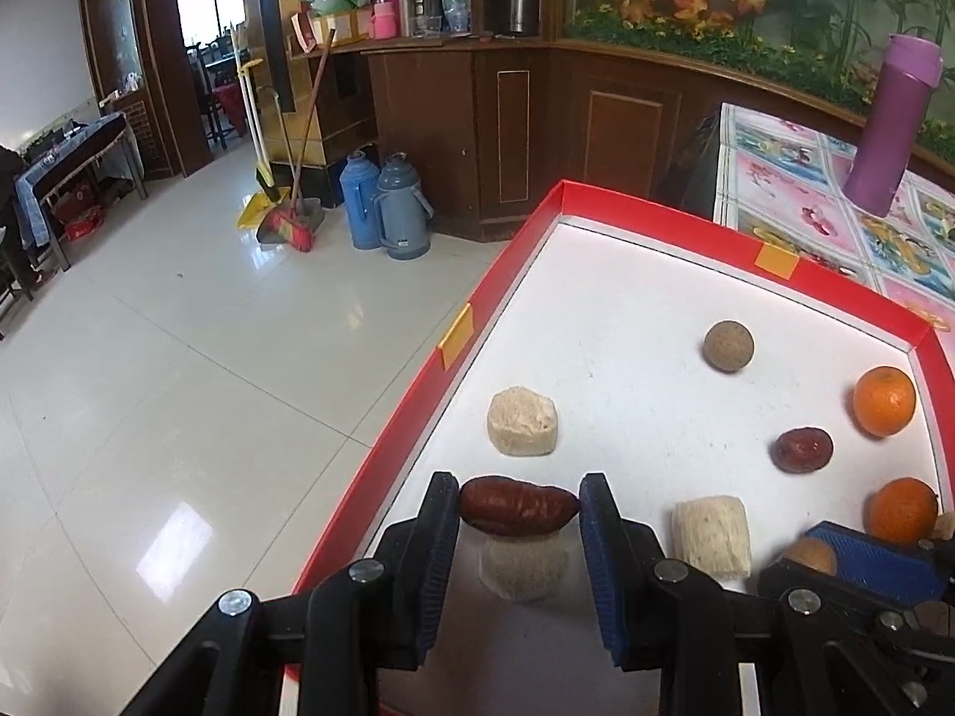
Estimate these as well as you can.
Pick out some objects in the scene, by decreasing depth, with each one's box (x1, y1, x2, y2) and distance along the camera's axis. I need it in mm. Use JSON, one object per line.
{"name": "wooden chair", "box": [189, 46, 227, 150], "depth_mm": 2497}
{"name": "red broom", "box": [265, 29, 334, 252], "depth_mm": 1616}
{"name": "blue thermos flask", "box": [376, 153, 433, 260], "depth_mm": 1424}
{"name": "blue thermos flask", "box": [340, 150, 381, 249], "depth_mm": 1388}
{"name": "beige yam chunk", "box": [487, 387, 557, 456], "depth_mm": 152}
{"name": "beige yam chunk", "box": [672, 495, 751, 581], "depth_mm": 121}
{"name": "beige yam chunk", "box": [478, 533, 568, 602], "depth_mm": 115}

